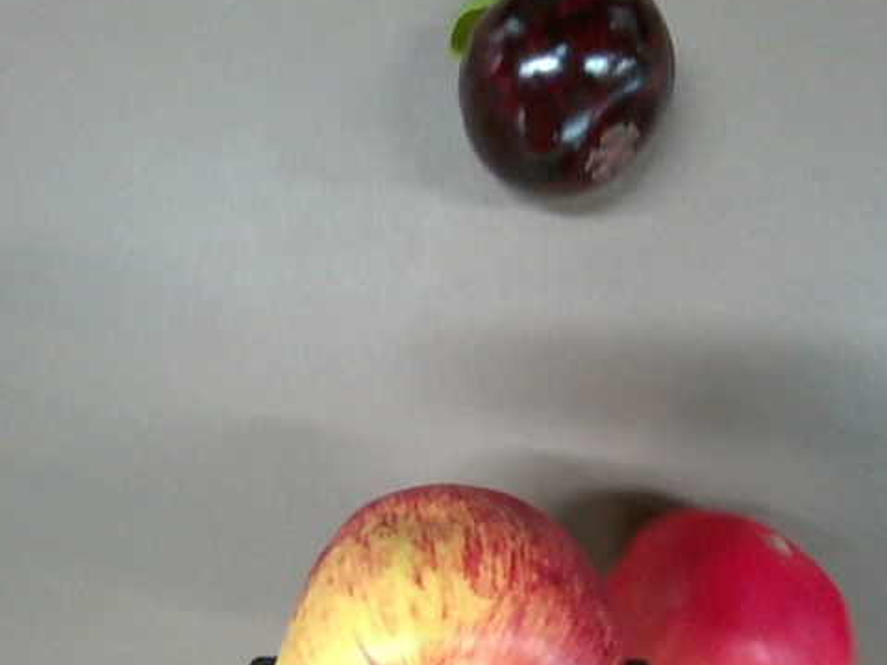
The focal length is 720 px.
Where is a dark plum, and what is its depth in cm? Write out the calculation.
Position in the image: (565, 67)
Edges: (460, 91), (671, 91)
Size in pixels = 671 − 460 = 211 px
Physical size ≈ 5.9 cm
Distance from the camera = focal length × physical size ÷ size in pixels = 720 × 5.9 ÷ 211 = 20.1 cm
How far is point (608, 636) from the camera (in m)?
0.134
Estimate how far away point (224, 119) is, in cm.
24.2
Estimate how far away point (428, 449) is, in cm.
25.7
